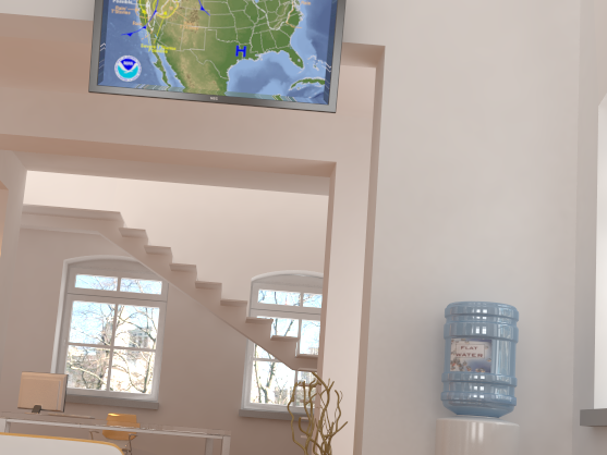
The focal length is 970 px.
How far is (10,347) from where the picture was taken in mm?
11330

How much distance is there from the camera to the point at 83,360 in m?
13.4

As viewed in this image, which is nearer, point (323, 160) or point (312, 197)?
point (323, 160)

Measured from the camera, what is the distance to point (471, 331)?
4.89 meters

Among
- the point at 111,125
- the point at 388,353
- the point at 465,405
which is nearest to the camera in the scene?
the point at 465,405

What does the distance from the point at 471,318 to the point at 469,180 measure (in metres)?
0.93

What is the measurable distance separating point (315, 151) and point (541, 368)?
3.27 metres

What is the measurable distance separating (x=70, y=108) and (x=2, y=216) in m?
2.30

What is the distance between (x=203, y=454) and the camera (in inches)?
443

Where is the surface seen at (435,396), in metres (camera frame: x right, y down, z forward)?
(0.71, 0.91, 5.23)

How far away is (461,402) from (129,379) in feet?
30.4

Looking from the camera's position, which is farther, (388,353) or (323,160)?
(323,160)

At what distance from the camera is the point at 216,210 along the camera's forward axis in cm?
1188

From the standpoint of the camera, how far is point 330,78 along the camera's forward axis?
17.8ft

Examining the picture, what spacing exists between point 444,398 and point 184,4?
8.37ft

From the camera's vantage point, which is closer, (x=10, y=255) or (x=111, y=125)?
(x=111, y=125)

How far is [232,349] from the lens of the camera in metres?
11.5

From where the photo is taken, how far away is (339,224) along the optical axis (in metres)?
7.90

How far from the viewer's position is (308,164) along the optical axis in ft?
26.7

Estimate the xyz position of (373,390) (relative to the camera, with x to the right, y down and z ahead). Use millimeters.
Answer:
(373, 877, 5207)

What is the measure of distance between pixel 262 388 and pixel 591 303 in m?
8.85

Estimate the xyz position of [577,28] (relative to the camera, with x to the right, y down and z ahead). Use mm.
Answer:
(1578, -1149, 5732)

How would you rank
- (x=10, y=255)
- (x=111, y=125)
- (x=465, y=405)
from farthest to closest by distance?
1. (x=10, y=255)
2. (x=111, y=125)
3. (x=465, y=405)
